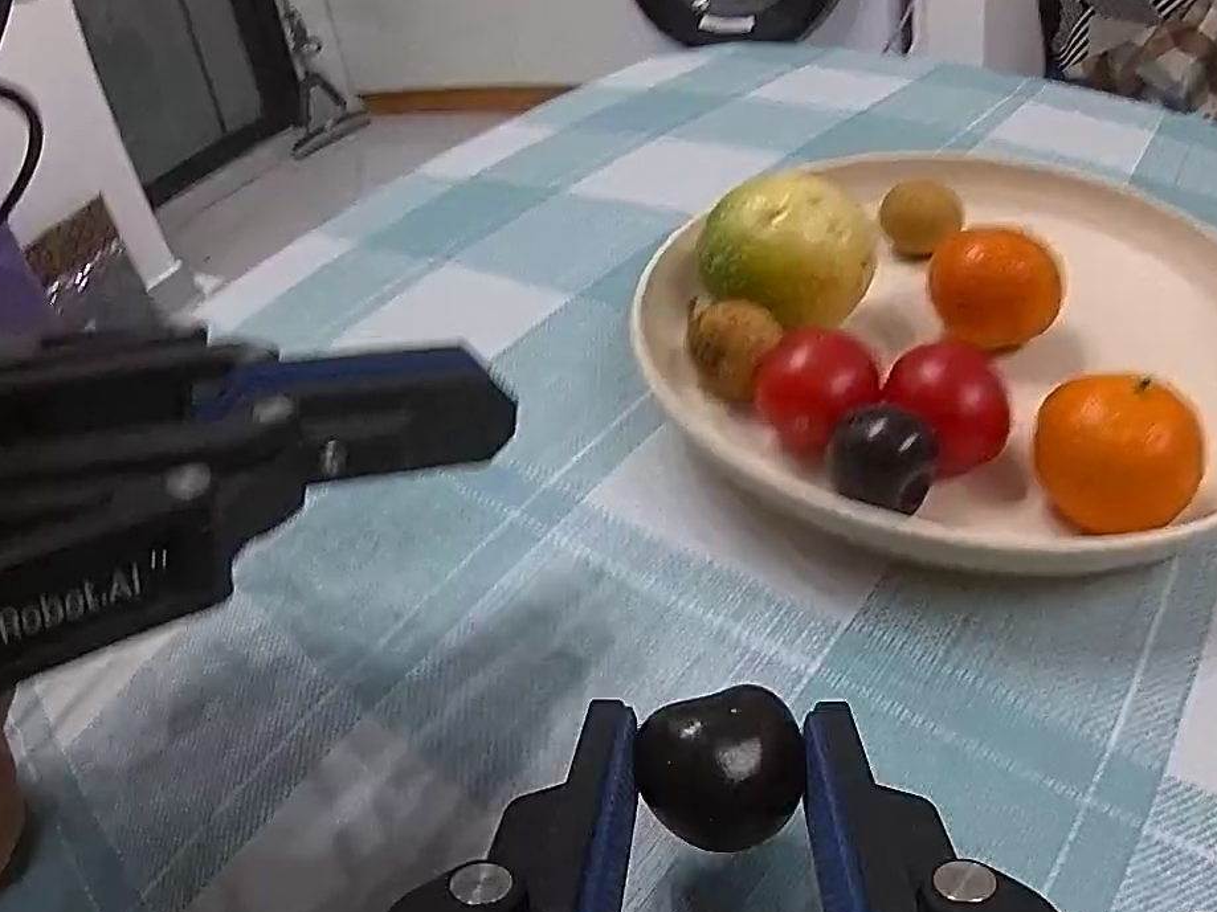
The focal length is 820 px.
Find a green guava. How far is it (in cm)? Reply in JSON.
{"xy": [788, 250], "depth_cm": 20.2}
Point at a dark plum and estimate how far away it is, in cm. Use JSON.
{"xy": [881, 458], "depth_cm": 16.7}
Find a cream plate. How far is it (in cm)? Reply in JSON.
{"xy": [1209, 240], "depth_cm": 22.0}
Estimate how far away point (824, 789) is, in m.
0.098
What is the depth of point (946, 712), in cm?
15.3
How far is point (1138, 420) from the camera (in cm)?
15.2
